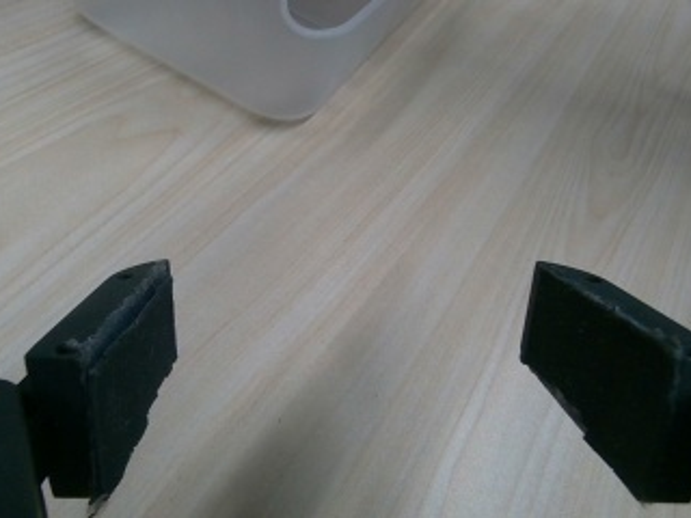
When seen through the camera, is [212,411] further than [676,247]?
No

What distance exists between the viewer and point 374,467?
138 millimetres

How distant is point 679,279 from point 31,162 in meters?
0.271

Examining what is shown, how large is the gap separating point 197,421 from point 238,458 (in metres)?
0.016

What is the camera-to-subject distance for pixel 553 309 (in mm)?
89

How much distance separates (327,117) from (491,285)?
0.104 metres

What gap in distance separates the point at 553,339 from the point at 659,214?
0.626ft

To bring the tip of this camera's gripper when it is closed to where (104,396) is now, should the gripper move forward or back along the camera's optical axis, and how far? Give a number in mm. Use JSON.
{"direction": "back", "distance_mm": 52}

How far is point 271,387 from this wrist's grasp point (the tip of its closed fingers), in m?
0.050

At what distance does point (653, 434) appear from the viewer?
0.070m

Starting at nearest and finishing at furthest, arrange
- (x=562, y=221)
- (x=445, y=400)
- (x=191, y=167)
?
1. (x=445, y=400)
2. (x=191, y=167)
3. (x=562, y=221)

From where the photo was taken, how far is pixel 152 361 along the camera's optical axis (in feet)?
0.252

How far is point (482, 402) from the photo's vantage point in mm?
159

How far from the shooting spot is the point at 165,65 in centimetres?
20.8

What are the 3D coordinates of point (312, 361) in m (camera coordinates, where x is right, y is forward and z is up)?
(-0.011, 0.151, -0.033)

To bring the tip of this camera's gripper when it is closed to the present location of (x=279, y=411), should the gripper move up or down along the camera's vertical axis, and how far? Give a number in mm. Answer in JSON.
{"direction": "down", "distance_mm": 38}

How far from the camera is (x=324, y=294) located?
166 mm

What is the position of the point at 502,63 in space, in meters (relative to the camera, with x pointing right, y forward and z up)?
(0.090, 0.279, 0.114)

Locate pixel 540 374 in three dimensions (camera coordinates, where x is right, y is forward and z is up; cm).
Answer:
(3.7, 9.3, -2.2)

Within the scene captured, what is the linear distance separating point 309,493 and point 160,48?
183mm

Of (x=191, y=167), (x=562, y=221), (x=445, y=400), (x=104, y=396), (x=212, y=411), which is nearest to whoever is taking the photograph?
(x=104, y=396)

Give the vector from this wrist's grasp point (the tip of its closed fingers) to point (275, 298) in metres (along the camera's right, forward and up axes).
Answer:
(-0.025, 0.046, -0.006)

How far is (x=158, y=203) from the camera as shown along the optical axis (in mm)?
168

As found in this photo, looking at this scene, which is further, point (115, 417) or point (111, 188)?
point (111, 188)

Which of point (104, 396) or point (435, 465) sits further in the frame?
point (435, 465)

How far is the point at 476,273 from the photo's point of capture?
0.189 metres

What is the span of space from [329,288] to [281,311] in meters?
0.020
